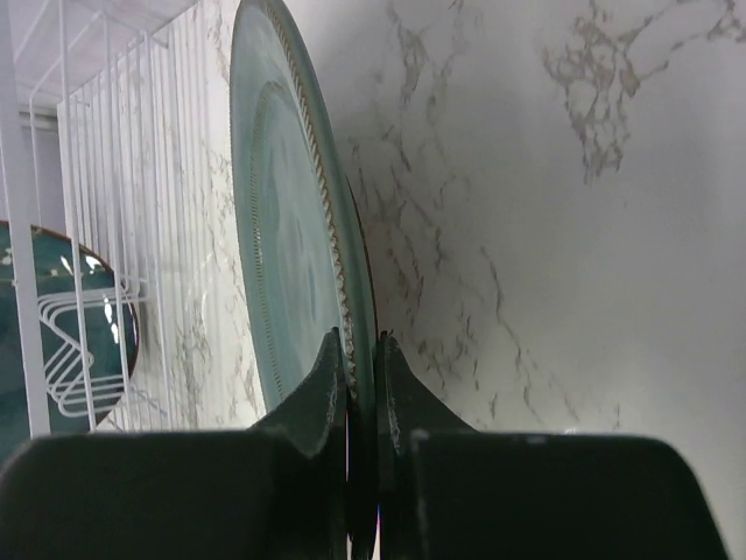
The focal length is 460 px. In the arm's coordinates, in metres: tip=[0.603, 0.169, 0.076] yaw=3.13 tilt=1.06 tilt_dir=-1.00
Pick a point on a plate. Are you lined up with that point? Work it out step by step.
Plate: pixel (53, 247)
Where the gripper would land, going straight down: (461, 325)
Error right in the image ≈ -0.372 m
Error up in the image ≈ 0.039 m
Image right, in the arm's axes = (cos(yaw), sin(yaw)) = (cos(3.13), sin(3.13)) = (-1.000, 0.012)
Image up, in the arm's axes = (-sin(yaw), cos(yaw)) = (-0.012, -1.000)
Move = error right × image right + error up × image up = -0.372 × (-1.000, 0.012) + 0.039 × (-0.012, -1.000) = (0.372, -0.043) m
Goal = tip + move = (0.603, 0.169) + (0.372, -0.043) = (0.975, 0.126) m
Length of the move = √(0.372² + (-0.043)²) = 0.374 m
Lined up (within 0.02 m)? 0.374 ≥ 0.02, so no
